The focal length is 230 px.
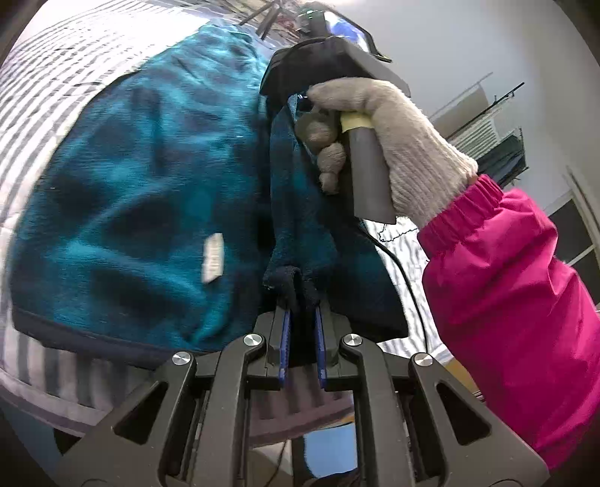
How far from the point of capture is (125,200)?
0.353ft

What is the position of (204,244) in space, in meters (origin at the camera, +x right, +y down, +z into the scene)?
(-0.059, 0.006, 0.133)

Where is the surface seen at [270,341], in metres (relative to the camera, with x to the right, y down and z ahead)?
(-0.011, 0.040, 0.080)

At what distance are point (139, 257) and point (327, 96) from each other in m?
0.145

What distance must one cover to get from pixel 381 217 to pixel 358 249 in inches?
1.33

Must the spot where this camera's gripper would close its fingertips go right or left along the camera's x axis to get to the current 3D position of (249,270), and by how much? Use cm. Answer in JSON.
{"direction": "left", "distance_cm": 3.2}

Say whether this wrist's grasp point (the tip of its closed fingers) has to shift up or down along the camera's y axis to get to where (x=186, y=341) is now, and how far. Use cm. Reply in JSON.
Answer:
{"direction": "down", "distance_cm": 2.3}

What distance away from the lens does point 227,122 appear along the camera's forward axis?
183 millimetres

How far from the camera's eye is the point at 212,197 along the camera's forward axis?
14.6cm

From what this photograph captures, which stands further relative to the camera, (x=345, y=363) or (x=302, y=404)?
(x=302, y=404)

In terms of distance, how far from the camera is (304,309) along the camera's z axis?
0.370ft

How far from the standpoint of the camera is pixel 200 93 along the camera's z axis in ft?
0.610

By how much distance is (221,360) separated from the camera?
6.6 centimetres

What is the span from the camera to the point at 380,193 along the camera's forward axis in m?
0.124

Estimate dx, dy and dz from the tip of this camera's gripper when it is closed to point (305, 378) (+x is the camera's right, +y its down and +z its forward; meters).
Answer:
(0.004, 0.071, 0.017)

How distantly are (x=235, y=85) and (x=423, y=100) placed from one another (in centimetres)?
248.3

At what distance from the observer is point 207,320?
0.378 feet

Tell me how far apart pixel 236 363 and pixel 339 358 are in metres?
0.037

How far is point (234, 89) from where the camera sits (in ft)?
0.714

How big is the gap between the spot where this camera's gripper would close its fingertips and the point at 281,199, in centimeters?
6.2

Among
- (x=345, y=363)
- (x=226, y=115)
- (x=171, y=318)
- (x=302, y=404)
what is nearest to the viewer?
(x=345, y=363)

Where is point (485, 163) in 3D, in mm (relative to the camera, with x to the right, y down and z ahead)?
(2124, -824, 1914)

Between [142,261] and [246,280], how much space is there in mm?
64

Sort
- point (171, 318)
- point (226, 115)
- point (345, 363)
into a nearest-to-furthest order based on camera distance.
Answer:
point (345, 363), point (171, 318), point (226, 115)

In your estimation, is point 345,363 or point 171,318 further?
point 171,318

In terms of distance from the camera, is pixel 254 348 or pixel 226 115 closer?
pixel 254 348

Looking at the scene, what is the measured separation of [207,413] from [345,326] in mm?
66
